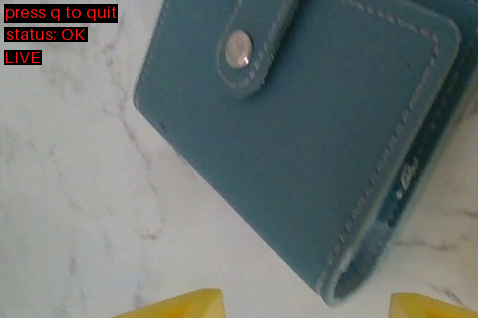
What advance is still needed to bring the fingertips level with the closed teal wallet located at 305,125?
3.0 cm
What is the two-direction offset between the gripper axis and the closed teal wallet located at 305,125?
Left: 0.1 cm and up: 3.0 cm
